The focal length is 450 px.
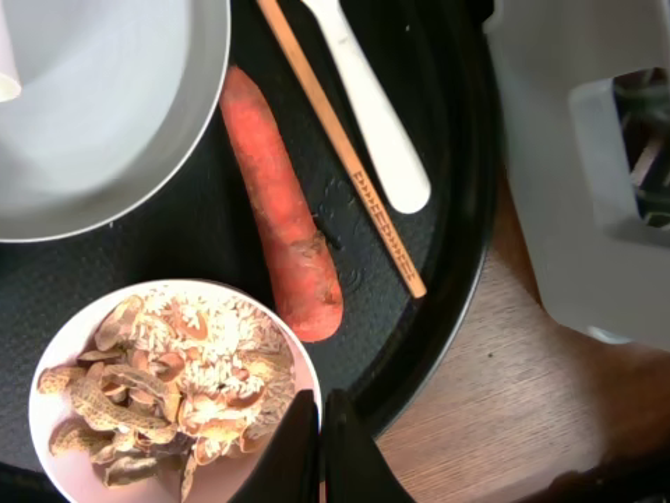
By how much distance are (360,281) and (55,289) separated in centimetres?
15.1

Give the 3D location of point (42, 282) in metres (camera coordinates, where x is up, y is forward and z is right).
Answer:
(-0.015, 0.215, -0.142)

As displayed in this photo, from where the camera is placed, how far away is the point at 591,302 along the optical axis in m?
0.215

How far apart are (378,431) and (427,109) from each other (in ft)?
0.541

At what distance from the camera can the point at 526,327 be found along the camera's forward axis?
0.260 metres

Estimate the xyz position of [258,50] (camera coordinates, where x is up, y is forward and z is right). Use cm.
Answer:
(9.3, 20.9, -3.5)

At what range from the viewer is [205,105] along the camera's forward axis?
0.201 m

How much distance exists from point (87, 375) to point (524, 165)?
221 millimetres

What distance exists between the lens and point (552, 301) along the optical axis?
245 millimetres

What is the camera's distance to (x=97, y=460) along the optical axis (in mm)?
197

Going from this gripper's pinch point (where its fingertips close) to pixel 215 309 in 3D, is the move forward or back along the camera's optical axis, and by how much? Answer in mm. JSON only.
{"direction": "forward", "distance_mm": 116}

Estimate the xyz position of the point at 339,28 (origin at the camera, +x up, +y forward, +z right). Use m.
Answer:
(0.100, 0.204, 0.002)

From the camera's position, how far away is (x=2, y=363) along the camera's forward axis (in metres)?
0.219

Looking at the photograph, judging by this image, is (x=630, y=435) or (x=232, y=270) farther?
(x=630, y=435)

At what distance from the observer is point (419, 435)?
264mm

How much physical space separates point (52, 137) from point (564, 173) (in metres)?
0.227

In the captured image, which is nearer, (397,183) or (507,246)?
(397,183)

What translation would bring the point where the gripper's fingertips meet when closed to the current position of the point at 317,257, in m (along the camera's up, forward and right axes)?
(0.031, 0.109, -0.005)

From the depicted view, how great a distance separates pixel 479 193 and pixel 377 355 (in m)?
0.100

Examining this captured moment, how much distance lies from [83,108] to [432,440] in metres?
0.254

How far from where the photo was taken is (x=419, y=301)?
0.242 meters

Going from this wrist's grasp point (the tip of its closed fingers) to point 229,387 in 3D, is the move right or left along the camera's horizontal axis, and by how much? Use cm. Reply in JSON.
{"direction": "left", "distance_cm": 4.6}

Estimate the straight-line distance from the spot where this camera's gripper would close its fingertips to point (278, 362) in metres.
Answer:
0.123

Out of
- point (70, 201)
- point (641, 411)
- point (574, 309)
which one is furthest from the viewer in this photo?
point (641, 411)

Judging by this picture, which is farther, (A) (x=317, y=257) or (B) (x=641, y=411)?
(B) (x=641, y=411)

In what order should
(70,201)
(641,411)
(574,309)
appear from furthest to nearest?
(641,411), (574,309), (70,201)

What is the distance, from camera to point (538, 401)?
271 mm
